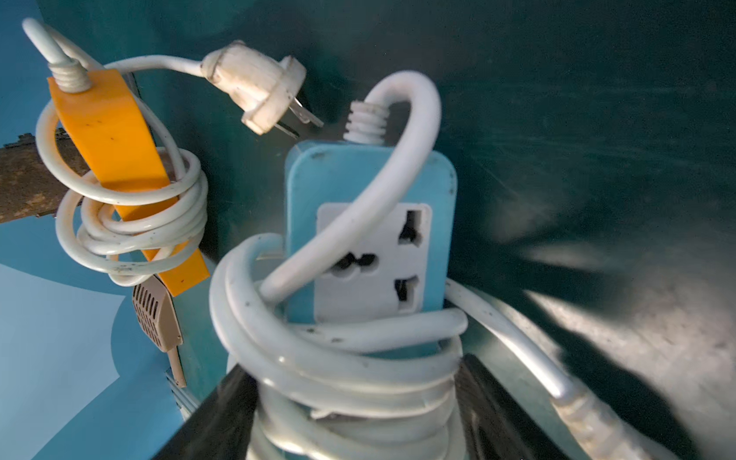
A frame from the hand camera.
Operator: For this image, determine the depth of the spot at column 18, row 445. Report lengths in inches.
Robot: 16.9
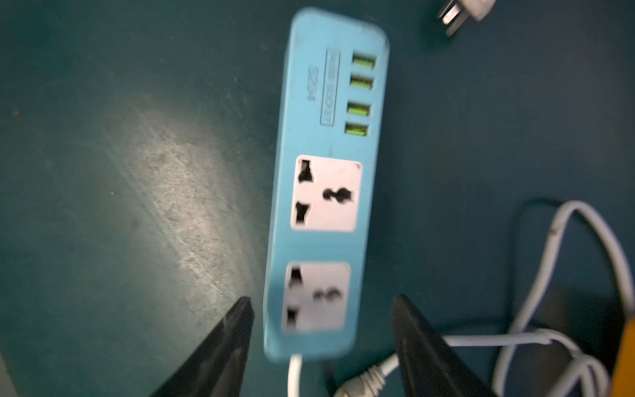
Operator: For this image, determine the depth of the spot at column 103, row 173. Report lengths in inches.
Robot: 6.4
